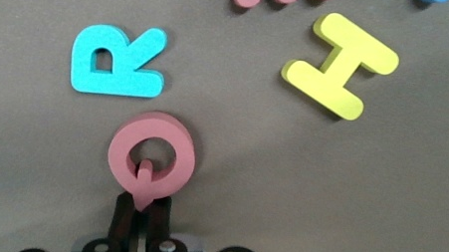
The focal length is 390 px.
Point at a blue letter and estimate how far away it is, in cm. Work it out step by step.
Position in the image: (125, 80)
Edge pixels: (72, 57), (147, 62)
Apparent span = sqrt((147 - 72)^2 + (62 - 57)^2) = 75 px
Physical span ≈ 2.8 cm
Depth = focal length * physical span / apparent span = 390 * 2.8 / 75 = 14.6 cm
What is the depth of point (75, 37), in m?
0.15
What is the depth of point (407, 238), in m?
0.15
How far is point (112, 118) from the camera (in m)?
0.15
